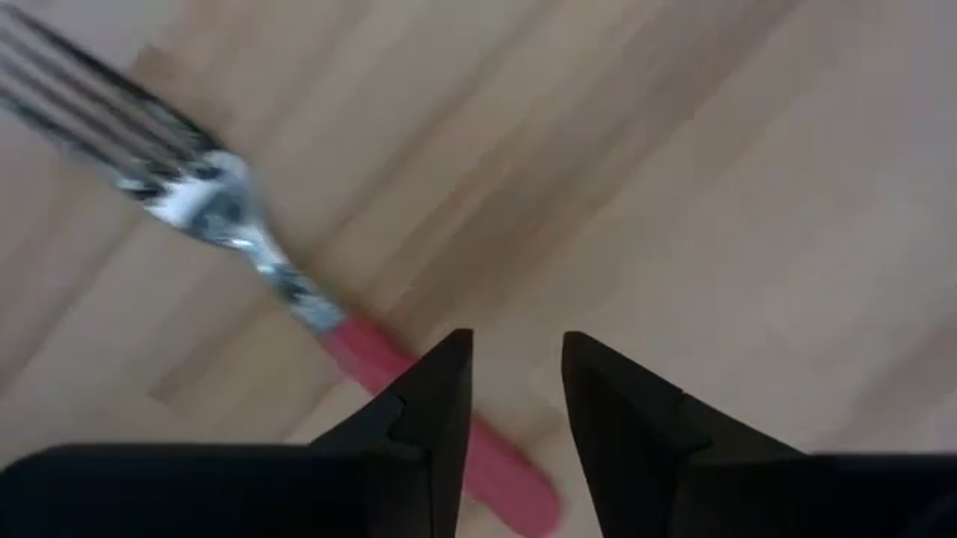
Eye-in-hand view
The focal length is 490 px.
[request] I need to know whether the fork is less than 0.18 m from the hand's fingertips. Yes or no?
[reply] Yes.
